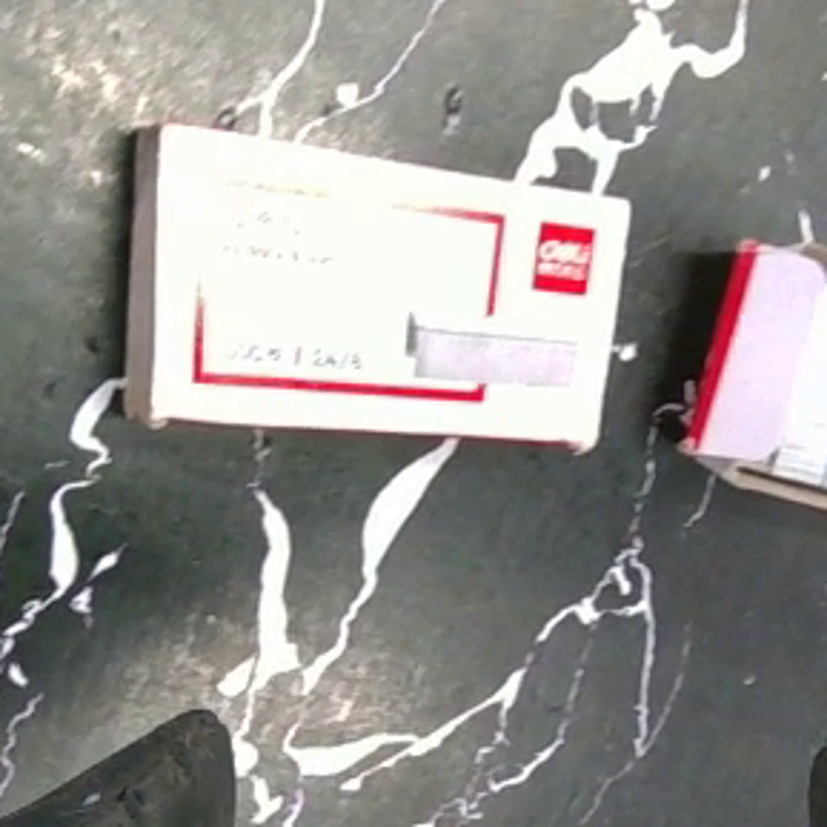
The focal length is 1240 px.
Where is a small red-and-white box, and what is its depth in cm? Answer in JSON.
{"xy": [367, 296], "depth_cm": 16.8}
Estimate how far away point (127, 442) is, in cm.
17.5
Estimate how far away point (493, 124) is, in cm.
18.7
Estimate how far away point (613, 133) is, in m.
0.20
